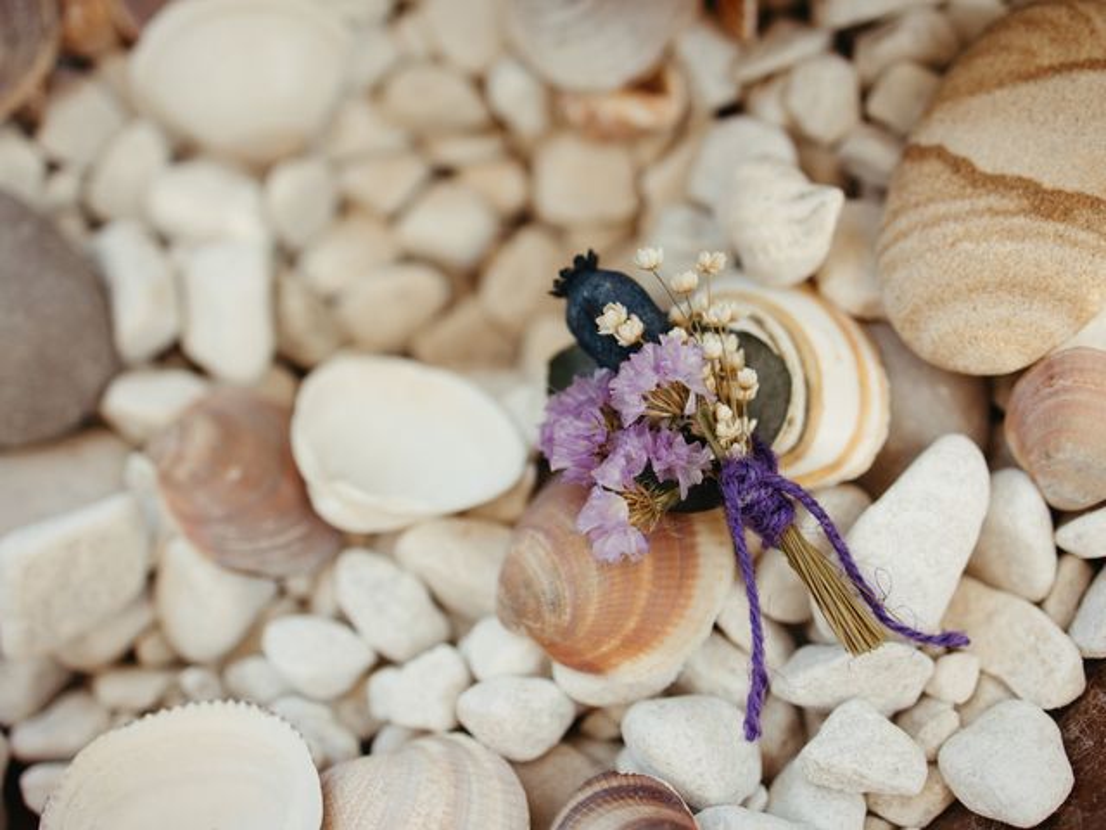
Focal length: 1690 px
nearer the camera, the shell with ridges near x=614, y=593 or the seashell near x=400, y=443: shell with ridges
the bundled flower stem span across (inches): 1.6
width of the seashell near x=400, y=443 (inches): 2.0
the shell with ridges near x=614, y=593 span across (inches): 1.6
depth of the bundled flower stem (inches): 11.6
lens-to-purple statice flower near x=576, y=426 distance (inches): 11.8
